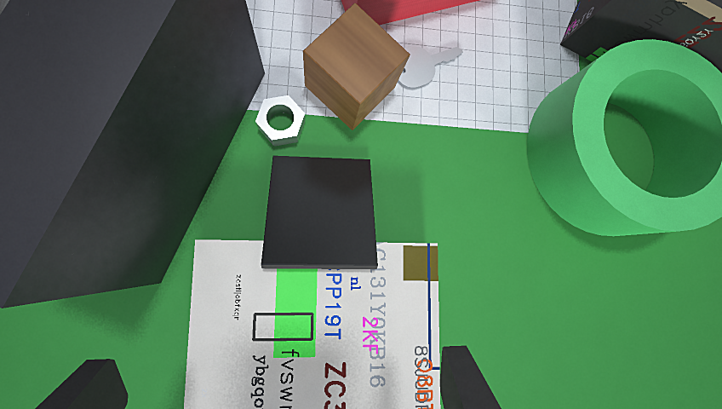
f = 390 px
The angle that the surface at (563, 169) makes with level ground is 90 degrees.
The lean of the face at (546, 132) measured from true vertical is 0 degrees.
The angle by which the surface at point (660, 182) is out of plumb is 0 degrees.
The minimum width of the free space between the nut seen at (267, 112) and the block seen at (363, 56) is 0.015 m.
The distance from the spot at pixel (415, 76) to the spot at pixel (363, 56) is 0.058 m.
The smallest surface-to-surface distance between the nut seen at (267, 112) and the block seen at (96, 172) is 0.010 m.
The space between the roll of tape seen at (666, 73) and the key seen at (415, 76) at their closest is 0.064 m.
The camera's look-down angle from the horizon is 80 degrees.
